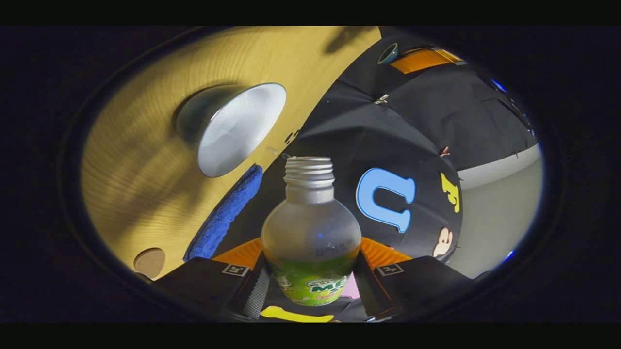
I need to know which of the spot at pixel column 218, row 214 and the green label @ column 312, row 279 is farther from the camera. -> spot at pixel column 218, row 214
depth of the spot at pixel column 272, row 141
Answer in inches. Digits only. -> 13.7
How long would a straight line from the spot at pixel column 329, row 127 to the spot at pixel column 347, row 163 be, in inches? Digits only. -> 8.0
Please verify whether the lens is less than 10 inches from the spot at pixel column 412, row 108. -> no
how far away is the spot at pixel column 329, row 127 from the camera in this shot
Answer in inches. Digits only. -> 24.3
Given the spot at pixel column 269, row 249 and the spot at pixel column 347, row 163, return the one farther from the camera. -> spot at pixel column 347, row 163
